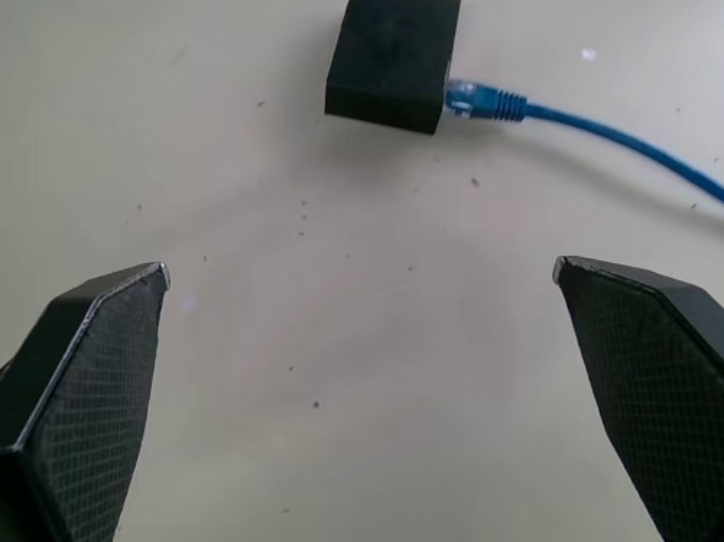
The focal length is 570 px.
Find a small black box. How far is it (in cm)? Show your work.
Pixel: (389, 70)
Edges: (337, 46), (448, 67)
Apparent size = √((448 − 337)² + (67 − 46)²) = 113 px
True size ≈ 4.1 cm
Distance from the camera = focal length × true size ÷ apparent size = 570 × 4.1 ÷ 113 = 20.7 cm
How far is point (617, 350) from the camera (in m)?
0.08
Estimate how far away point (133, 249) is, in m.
0.19
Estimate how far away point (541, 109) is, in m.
0.20
